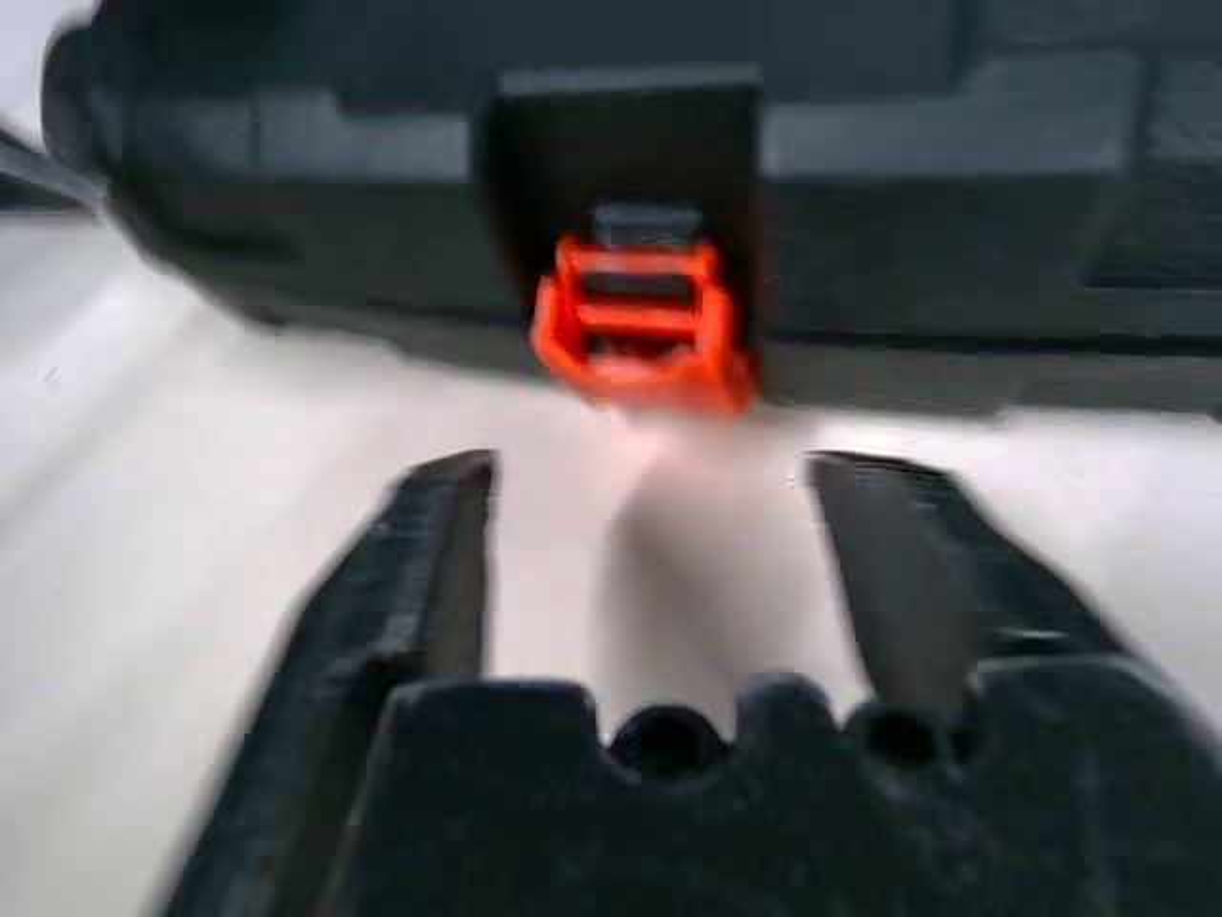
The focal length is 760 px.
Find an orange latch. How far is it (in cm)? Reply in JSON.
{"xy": [631, 352], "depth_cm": 12.0}
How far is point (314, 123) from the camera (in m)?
0.113
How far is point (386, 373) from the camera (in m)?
0.156
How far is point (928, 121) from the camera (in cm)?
8.6
